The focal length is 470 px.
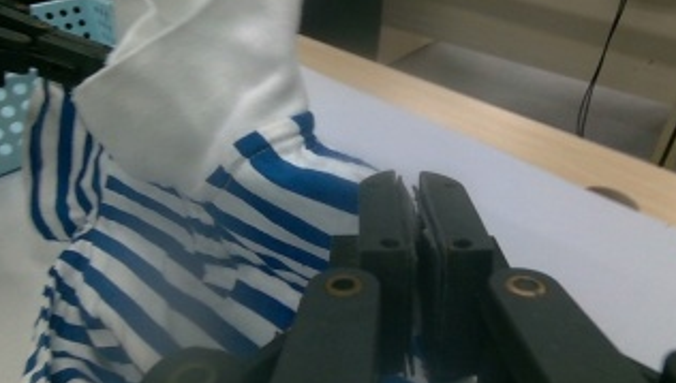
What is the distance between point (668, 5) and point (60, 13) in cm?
130.7

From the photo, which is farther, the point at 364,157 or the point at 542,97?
the point at 542,97

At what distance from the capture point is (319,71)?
59.9cm

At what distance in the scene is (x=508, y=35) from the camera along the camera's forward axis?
1434mm

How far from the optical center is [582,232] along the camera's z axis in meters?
0.321

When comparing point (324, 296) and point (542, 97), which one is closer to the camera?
point (324, 296)

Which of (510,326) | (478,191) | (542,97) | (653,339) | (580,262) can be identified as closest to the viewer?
(510,326)

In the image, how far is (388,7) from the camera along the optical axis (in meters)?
1.705

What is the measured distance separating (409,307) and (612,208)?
324 millimetres

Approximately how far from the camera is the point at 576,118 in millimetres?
1607

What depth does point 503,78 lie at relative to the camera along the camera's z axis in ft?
6.186

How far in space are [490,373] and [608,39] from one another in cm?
143.8

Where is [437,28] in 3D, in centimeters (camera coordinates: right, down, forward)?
(35.2, -57.2, 160.1)

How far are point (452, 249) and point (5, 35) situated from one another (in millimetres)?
282

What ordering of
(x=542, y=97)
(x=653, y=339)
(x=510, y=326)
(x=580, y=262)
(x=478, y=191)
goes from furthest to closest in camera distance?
(x=542, y=97) > (x=478, y=191) > (x=580, y=262) > (x=653, y=339) > (x=510, y=326)

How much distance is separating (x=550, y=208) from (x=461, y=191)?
0.923 ft

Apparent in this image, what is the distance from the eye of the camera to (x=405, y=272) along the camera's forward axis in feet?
0.253

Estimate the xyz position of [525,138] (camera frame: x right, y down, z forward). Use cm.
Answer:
(18.9, -5.4, 45.6)

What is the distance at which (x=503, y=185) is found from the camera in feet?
1.204

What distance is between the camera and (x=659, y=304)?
0.269 metres

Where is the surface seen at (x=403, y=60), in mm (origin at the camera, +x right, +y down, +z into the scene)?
(299, -593, 2084)

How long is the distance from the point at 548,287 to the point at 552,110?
1797mm

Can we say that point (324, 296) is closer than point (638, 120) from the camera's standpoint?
Yes
